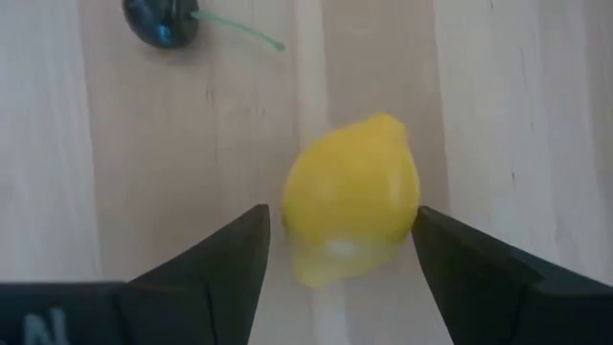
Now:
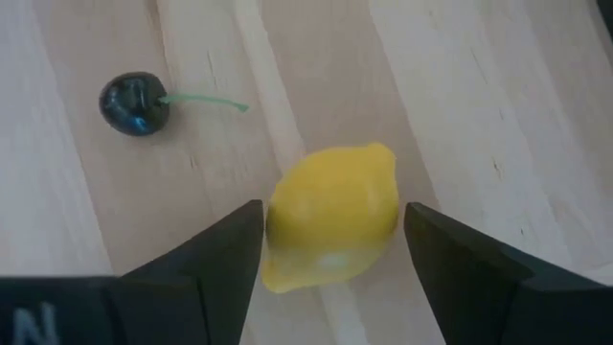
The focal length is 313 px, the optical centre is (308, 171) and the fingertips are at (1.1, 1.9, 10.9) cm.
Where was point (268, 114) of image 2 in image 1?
[302, 62]
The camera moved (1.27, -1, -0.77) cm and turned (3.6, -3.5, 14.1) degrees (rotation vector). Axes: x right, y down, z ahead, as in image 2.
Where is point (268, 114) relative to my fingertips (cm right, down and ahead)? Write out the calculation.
In image 1: (302, 62)
Lens distortion: small
Corrected for the turn = (302, 62) rotated by (-3.6, 3.5, -14.1) degrees = (297, 86)
Shift in x = 297 - 268 = 29 px
Pixels from centre = 297 - 308 = -11 px
Depth = (focal length * move right - pixels from centre * move ahead) / shift = (313 * 1.27 - (-11) * (-0.77)) / 29 = (397.51 - 8.47) / 29 = 389.04 / 29 = 13.4 cm
Right of the camera = (x - centre x) * depth / focal length = (268 - 308) * 13.4 / 313 = -1.7 cm
Down from the camera = (y - centre y) * depth / focal length = (114 - 171) * 13.4 / 313 = -2.4 cm
Offset = (right, down, depth) - fingertips = (-1.7, -2.4, 13.4) - (1.1, 1.9, 10.9) = (-2.8, -4.3, 2.5) cm
Would closing now pinch that exact spot? no
